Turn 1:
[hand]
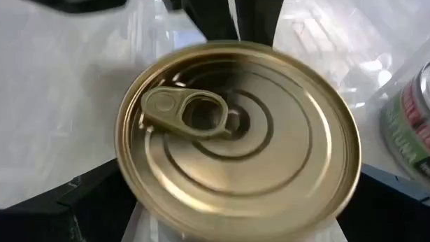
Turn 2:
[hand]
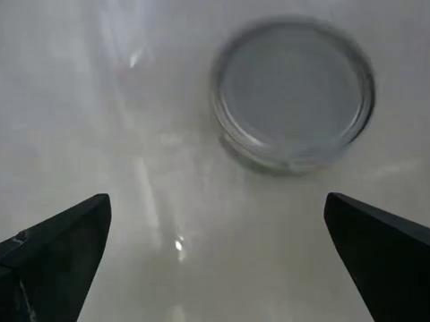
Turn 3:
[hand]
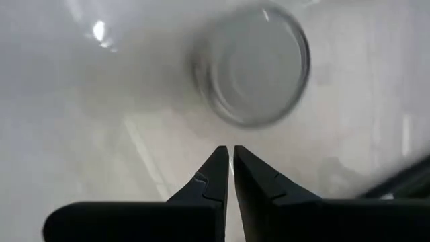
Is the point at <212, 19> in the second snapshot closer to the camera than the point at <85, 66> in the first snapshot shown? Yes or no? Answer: no
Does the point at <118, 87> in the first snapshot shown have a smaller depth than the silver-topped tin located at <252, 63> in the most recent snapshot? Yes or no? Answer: yes
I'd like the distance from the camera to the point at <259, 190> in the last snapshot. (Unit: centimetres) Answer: about 7 cm
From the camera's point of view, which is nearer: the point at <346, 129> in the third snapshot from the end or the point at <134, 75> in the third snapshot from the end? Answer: the point at <346, 129> in the third snapshot from the end
